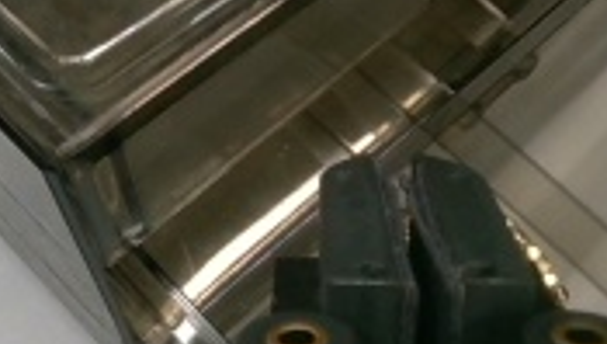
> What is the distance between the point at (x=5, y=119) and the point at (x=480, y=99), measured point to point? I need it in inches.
roughly 6.2 inches
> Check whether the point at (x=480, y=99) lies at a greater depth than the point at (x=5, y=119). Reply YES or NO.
YES
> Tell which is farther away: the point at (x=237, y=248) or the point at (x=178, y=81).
the point at (x=237, y=248)
